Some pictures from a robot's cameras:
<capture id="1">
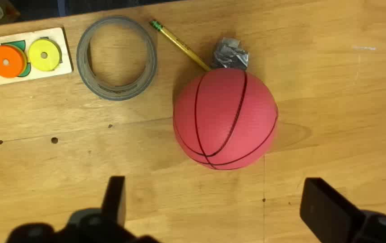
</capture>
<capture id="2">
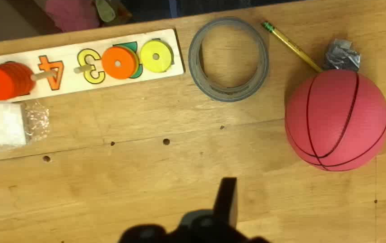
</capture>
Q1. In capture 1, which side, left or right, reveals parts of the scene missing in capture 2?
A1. right

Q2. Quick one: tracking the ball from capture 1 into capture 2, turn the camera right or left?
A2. right

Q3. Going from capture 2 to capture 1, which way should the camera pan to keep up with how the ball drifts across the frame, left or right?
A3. left

